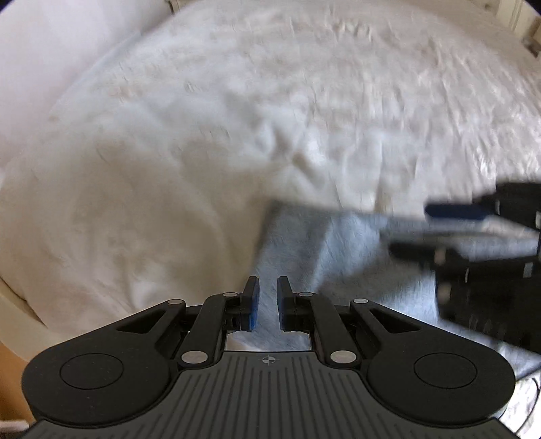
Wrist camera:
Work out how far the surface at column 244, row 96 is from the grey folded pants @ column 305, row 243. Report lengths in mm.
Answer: 208
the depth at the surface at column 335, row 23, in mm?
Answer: 406
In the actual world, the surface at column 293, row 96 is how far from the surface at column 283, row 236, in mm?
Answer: 190
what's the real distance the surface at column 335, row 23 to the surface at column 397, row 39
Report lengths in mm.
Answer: 139
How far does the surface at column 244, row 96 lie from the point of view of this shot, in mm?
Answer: 291
